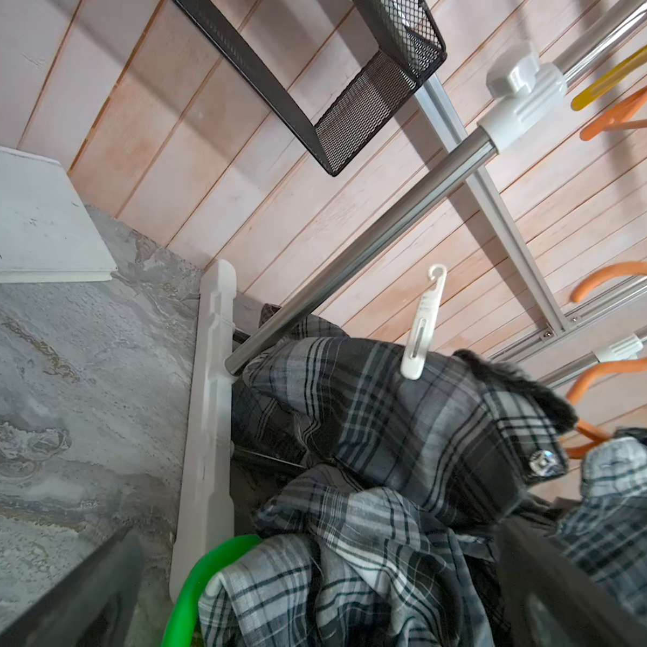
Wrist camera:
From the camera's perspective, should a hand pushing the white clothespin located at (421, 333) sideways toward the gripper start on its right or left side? right
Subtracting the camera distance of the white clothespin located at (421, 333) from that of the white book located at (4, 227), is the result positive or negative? positive
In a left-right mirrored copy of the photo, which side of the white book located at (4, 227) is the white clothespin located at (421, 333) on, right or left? left
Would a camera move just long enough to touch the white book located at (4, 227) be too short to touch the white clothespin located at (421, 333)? no
